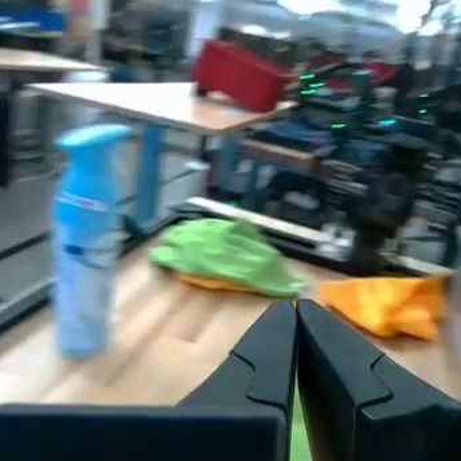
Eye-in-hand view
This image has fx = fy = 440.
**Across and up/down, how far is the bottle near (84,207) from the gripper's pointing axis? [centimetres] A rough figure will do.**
17 centimetres to the left, 5 centimetres down

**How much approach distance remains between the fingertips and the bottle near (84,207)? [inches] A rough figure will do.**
11 inches

